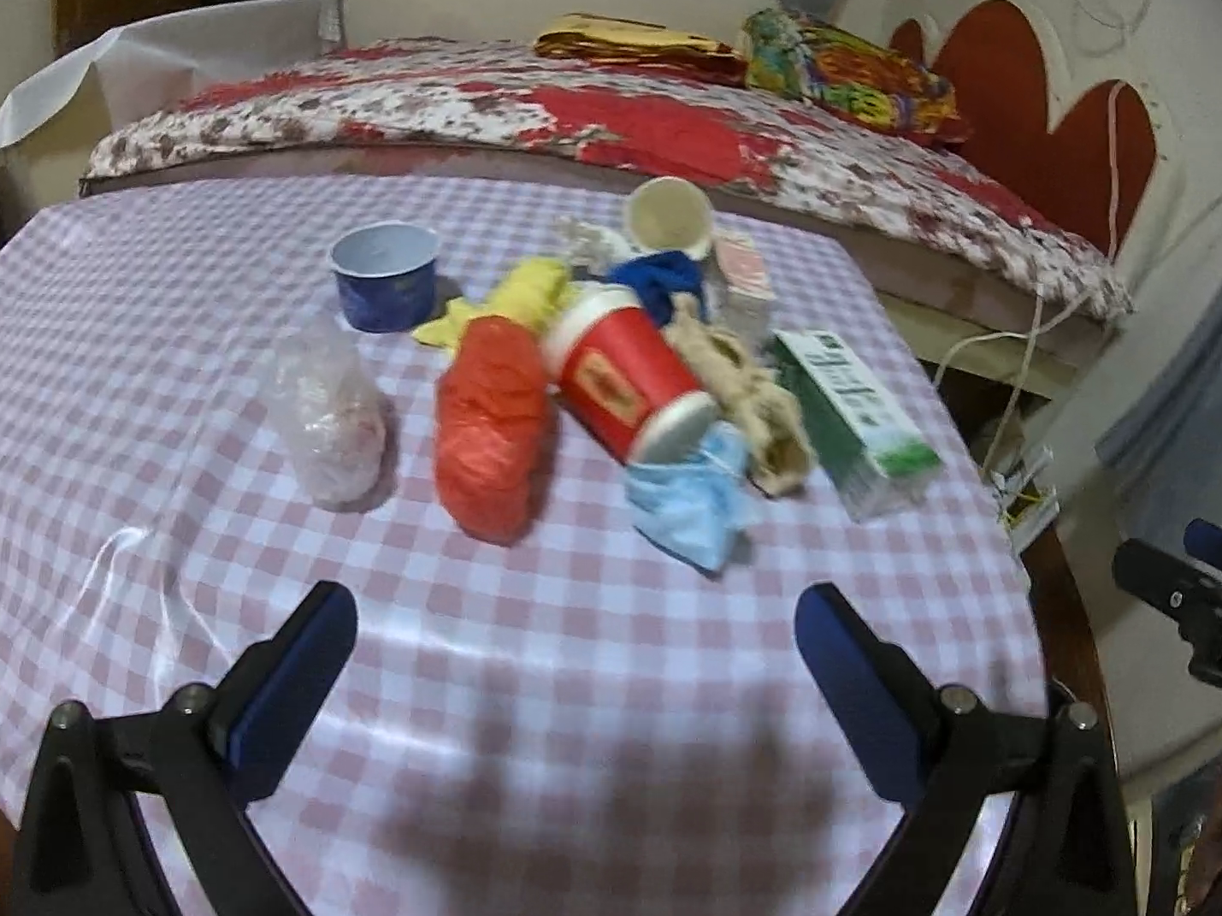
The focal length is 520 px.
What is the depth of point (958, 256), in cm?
55.7
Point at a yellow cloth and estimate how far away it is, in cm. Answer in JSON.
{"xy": [535, 292], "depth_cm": 29.0}
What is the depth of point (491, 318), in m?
0.250
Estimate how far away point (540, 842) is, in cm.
14.9
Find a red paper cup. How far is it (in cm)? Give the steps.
Location: (611, 365)
Edge pixels: (570, 309), (682, 458)
Size in the image = √((682 - 570)² + (458 - 309)²) = 186 px
Physical size ≈ 9.2 cm
Depth = focal length × physical size / size in the image = 520 × 9.2 / 186 = 25.7 cm
